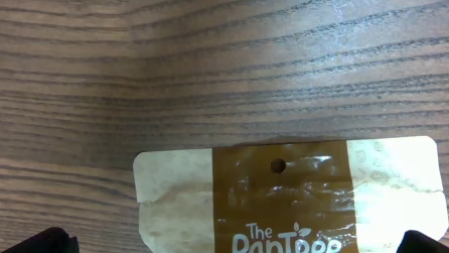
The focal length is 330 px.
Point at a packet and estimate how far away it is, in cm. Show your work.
Position in the image: (277, 221)
Edge pixels: (142, 238), (447, 222)
Size in the image = √((447 − 142)² + (238 − 222)²) = 305 px
Real size ≈ 16.0 cm
Distance = focal length × real size ÷ size in the image = 330 × 16.0 ÷ 305 = 17.3 cm
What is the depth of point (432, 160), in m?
0.165
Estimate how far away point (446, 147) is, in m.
0.164
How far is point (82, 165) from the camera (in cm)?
18.4
